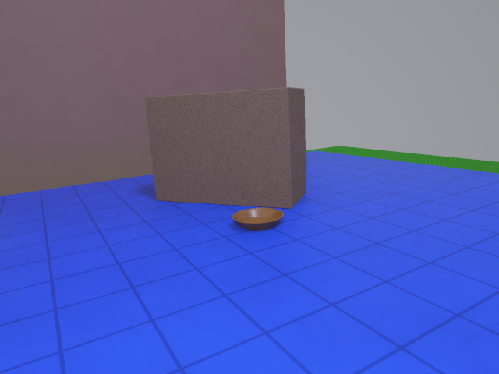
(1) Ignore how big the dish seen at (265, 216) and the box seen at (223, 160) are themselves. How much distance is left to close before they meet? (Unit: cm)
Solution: 3.5 centimetres
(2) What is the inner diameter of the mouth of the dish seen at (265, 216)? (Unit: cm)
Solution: 5.0 centimetres
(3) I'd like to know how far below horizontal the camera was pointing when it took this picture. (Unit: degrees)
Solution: 13 degrees
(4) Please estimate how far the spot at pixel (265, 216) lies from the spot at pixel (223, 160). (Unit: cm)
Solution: 9.5 centimetres
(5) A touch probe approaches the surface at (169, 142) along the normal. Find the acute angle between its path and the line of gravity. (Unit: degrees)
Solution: 90 degrees
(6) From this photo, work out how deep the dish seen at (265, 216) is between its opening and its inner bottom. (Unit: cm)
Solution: 0.8 centimetres
